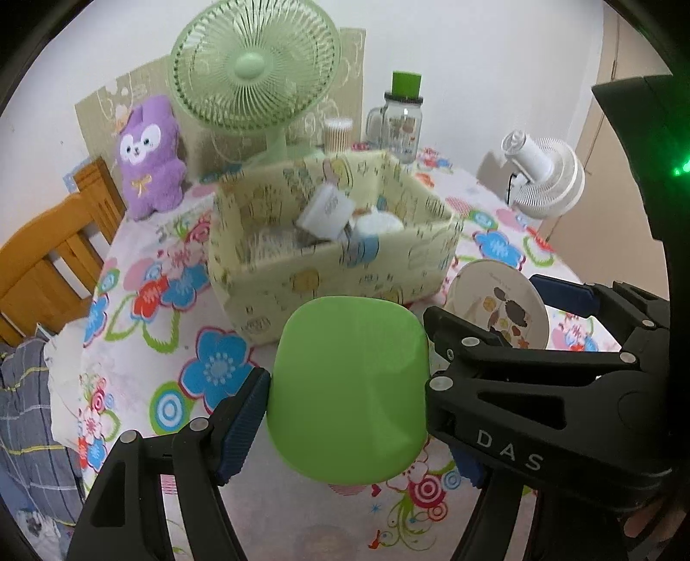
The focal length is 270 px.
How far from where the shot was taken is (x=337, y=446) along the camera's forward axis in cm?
9.9

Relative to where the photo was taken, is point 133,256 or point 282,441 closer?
point 282,441

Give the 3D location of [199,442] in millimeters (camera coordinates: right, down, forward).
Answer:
(-46, 43, 64)

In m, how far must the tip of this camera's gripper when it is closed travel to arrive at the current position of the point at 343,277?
0.080

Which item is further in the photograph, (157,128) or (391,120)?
(391,120)

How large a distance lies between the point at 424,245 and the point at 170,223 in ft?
1.314

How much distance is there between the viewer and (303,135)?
49.0cm

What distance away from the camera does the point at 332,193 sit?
26.9 centimetres

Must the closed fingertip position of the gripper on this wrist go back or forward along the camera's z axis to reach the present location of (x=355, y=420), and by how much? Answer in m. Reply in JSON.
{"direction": "back", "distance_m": 0.026}

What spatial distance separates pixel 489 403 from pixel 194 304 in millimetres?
294

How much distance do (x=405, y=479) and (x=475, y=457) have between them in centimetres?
14.5

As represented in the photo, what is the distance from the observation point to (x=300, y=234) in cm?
29.0

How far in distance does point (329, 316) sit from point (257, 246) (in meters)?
0.187

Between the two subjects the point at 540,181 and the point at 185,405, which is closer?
the point at 185,405

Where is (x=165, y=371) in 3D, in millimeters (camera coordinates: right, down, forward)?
(-184, 70, 214)

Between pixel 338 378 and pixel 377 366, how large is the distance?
19mm

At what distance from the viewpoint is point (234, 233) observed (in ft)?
0.770

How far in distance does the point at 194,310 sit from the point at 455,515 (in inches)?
12.68

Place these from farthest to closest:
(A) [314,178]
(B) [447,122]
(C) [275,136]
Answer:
(B) [447,122]
(C) [275,136]
(A) [314,178]

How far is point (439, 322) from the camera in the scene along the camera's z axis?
0.399 ft

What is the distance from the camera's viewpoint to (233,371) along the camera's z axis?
0.726ft

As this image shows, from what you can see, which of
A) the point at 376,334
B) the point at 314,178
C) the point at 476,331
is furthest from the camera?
the point at 314,178

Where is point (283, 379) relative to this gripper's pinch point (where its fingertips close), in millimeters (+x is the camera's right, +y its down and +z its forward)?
(-29, 1, -16)

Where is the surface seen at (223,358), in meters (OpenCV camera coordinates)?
(-0.119, 0.054, 0.228)

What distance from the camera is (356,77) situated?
414mm

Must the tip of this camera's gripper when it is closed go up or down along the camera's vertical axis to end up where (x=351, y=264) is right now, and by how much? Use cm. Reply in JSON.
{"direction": "up", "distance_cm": 6.1}

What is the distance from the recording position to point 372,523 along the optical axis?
0.149m
